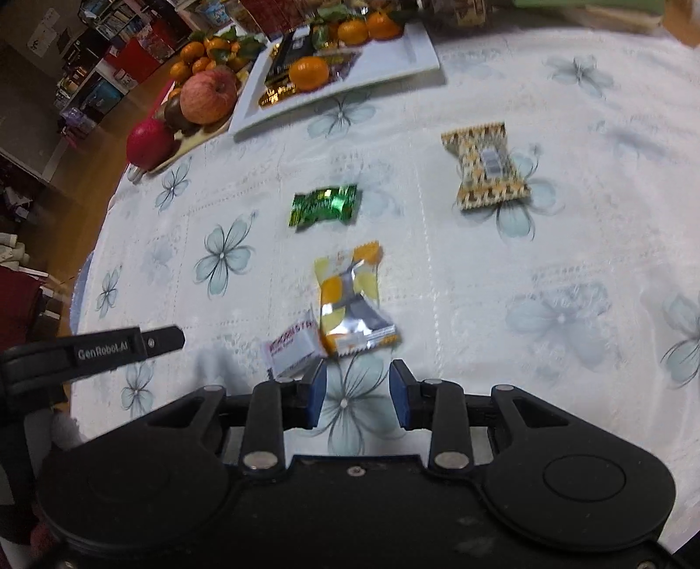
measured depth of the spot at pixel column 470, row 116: 9.5 in.
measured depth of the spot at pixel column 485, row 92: 9.6 in.
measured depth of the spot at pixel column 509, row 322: 7.2 in.
